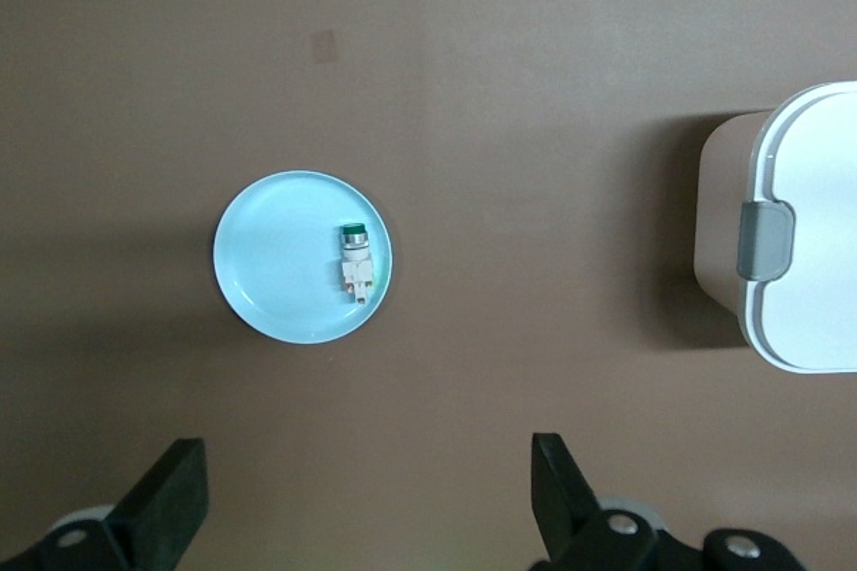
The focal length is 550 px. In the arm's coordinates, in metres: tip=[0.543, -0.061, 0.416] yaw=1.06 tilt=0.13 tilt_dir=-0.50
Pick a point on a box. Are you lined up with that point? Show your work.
Box: pixel (807, 249)
Spot straight below the gripper: (396, 213)
Gap right in the picture ≈ 0.330 m
Gap up in the picture ≈ -0.011 m
Picture right, in the arm's axes = (cos(yaw), sin(yaw)) = (cos(1.06), sin(1.06)) = (0.489, 0.872)
Picture up, in the arm's axes = (-sin(yaw), cos(yaw)) = (-0.872, 0.489)
Move = gap right × picture right + gap up × picture up = 0.330 × (0.489, 0.872) + (-0.011) × (-0.872, 0.489) = (0.171, 0.282) m
Target = tip + move = (0.543, -0.061) + (0.171, 0.282) = (0.714, 0.221) m
Length of the move = √(0.171² + 0.282²) = 0.330 m
Lined up (within 0.02 m)? 0.330 ≥ 0.02, so no
